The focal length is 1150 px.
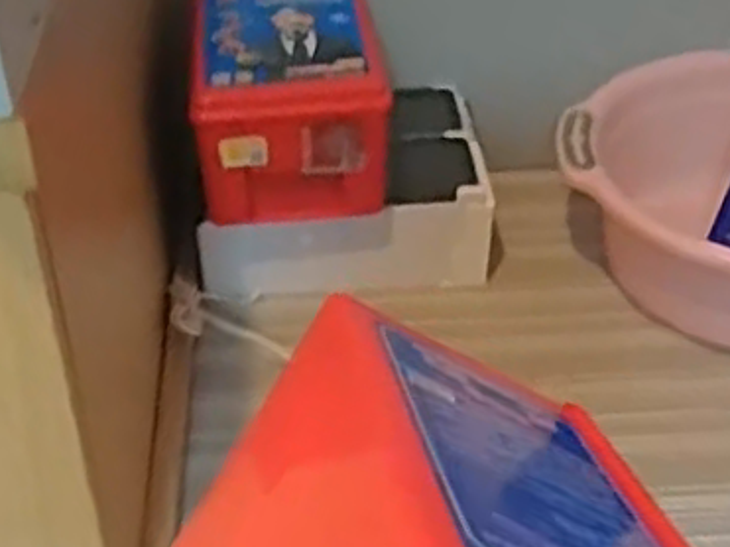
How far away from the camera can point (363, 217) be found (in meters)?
0.887

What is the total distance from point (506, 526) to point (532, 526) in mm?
13

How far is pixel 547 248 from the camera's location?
3.211 feet

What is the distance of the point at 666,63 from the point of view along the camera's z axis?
3.137 ft

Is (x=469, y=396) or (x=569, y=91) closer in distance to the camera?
(x=469, y=396)

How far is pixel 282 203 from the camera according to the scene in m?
0.833

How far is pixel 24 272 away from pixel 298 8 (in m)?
0.469

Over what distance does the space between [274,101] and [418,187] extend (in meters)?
0.182

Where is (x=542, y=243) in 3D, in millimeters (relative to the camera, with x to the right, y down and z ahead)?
(150, -25, 982)

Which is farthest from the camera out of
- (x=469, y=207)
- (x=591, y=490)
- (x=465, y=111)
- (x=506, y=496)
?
(x=465, y=111)

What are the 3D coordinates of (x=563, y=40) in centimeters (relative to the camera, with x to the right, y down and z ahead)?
(16.8, -19.7, 99.4)

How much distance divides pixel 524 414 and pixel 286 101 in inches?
19.62

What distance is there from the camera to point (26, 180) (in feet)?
1.495

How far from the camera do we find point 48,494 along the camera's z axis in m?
0.550

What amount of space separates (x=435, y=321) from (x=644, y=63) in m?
0.285

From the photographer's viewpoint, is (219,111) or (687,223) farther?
(687,223)

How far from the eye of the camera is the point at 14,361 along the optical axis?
0.496 m

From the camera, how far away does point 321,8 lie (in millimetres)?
877

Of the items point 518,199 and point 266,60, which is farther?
point 518,199

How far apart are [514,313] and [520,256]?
8.4 centimetres

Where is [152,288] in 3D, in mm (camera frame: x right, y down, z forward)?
(-155, 11, 837)

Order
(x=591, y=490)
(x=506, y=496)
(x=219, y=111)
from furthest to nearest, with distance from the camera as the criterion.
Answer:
(x=219, y=111) > (x=591, y=490) > (x=506, y=496)

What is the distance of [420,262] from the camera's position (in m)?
0.905
